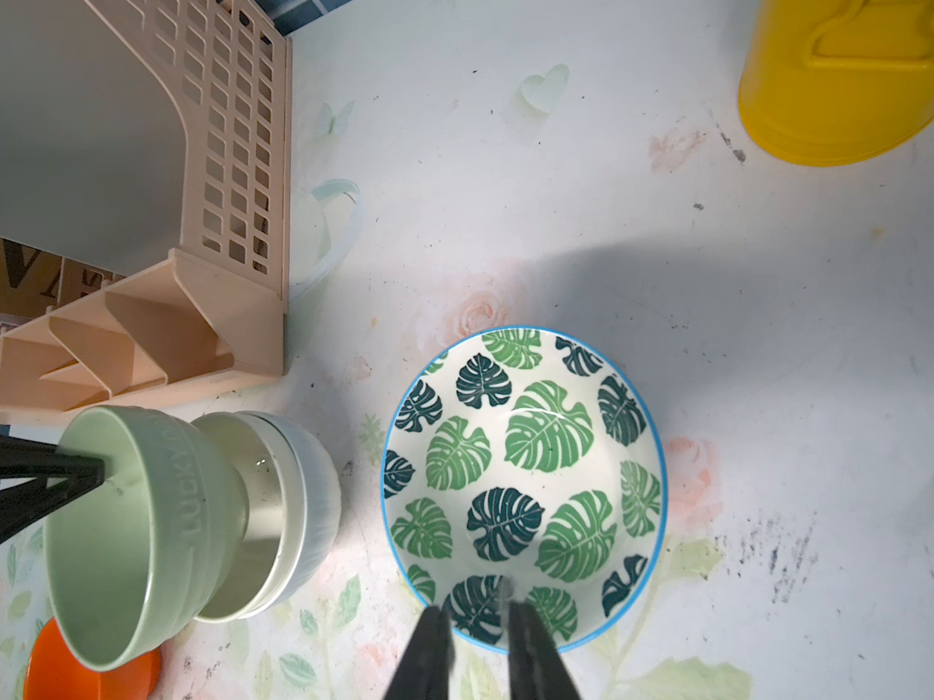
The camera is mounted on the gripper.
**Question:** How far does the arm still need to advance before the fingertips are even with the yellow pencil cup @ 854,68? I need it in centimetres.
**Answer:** 13.9 centimetres

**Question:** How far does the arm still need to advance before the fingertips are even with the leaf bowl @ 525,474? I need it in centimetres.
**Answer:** 11.6 centimetres

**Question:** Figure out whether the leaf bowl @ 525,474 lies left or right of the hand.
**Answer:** right

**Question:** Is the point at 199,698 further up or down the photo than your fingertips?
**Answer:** down

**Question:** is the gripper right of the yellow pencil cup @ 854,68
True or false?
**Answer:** false

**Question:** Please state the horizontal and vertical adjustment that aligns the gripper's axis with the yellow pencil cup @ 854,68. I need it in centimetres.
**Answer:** right by 15.2 centimetres / up by 11.9 centimetres

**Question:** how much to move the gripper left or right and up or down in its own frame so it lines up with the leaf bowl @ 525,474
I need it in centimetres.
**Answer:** right by 2.9 centimetres / down by 5.2 centimetres

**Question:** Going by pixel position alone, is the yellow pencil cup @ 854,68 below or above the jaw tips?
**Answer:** above

